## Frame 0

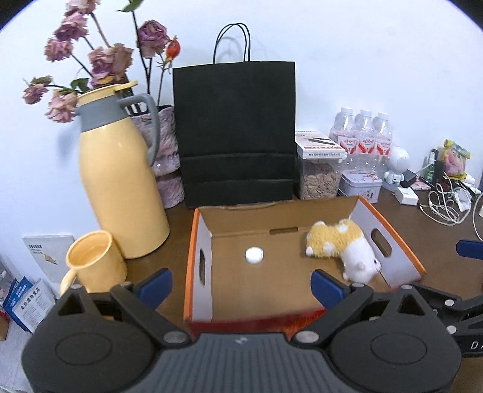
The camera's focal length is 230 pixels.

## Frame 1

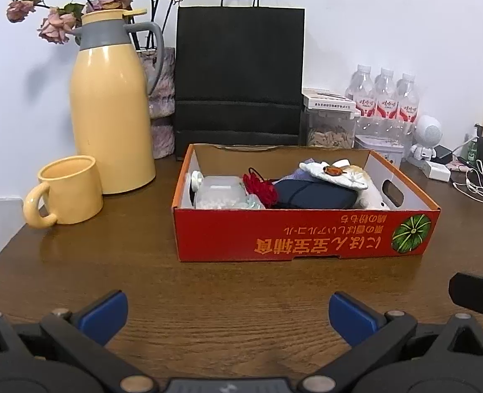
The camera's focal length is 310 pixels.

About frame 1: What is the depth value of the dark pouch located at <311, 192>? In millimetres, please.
405 mm
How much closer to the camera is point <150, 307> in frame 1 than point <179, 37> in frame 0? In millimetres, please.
112 mm
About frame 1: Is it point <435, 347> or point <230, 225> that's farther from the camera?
point <230, 225>
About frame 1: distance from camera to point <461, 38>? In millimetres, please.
624 mm
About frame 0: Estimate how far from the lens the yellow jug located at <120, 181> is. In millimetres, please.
325 mm
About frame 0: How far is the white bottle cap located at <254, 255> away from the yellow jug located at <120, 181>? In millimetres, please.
260 mm
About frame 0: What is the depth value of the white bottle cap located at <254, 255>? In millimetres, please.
384 mm
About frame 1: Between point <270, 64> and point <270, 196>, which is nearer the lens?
point <270, 196>
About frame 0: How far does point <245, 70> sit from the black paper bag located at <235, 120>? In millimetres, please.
113 mm
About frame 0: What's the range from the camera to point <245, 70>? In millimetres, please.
381 mm
